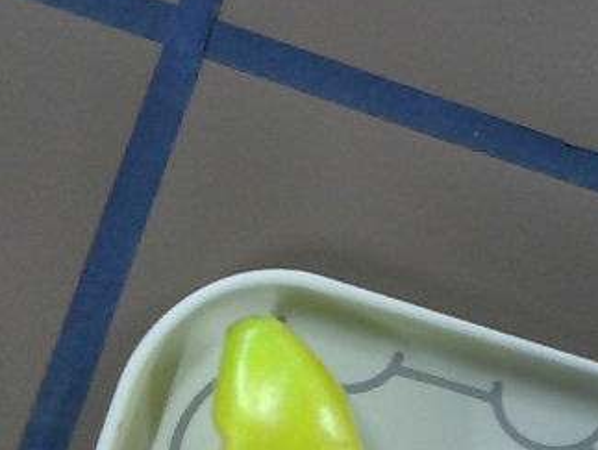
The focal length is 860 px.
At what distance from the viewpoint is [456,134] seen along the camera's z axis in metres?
0.209

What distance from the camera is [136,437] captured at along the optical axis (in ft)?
0.641

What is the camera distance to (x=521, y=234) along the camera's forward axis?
0.210 m

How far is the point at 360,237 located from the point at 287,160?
0.025 metres

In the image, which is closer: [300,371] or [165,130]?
[300,371]

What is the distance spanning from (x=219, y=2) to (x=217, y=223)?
0.172 ft

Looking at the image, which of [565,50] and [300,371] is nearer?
[300,371]

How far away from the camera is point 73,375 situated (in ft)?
0.650

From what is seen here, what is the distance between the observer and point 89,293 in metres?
0.199

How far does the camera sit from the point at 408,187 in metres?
0.207

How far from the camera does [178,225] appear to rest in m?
0.201

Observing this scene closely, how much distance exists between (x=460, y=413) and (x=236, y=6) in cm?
11.0

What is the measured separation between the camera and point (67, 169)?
19.9cm

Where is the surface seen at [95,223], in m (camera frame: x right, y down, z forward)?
(-0.046, -0.001, 0.199)

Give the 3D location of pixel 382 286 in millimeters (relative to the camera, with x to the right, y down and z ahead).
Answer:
(20, 15, 206)

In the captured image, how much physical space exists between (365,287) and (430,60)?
0.190 feet

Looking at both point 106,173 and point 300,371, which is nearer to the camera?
point 300,371

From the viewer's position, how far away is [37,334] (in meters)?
0.197

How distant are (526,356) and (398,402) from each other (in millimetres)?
32

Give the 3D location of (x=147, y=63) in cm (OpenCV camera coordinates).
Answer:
(-3.5, -3.8, 20.1)

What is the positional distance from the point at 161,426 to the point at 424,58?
4.17 inches
